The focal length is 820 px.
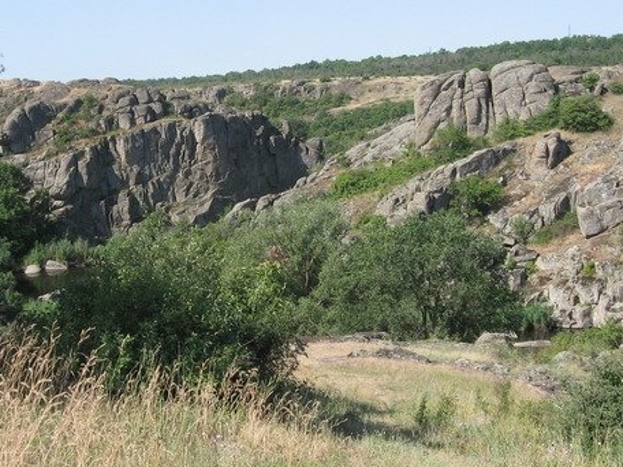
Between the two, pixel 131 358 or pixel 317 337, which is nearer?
pixel 131 358

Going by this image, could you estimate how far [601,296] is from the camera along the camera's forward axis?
4542cm

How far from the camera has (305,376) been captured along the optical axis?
1810cm

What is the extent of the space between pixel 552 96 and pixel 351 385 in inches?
2328

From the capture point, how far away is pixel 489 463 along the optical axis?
783cm

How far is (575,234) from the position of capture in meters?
52.9

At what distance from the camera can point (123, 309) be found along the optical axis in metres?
10.5

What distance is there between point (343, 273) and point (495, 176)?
1002 inches

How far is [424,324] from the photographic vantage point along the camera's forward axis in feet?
119

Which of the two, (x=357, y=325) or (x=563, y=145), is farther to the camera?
(x=563, y=145)

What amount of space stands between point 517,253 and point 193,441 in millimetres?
48248

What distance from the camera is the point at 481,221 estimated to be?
57.6m

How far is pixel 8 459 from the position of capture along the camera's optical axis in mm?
4955

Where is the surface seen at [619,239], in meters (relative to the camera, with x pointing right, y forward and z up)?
(18.05, 49.71, -0.38)

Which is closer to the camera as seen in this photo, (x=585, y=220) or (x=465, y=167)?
(x=585, y=220)

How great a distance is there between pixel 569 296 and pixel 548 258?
489cm

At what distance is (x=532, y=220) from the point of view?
5524 centimetres

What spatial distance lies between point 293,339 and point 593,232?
1675 inches

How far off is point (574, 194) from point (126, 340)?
4999cm

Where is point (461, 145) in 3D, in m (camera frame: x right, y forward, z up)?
(12.71, 71.39, 7.50)

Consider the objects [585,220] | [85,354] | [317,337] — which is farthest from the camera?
[585,220]

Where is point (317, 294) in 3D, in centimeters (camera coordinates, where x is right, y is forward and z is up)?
(29, 4038, -299)

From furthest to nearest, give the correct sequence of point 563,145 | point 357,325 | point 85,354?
point 563,145 > point 357,325 > point 85,354
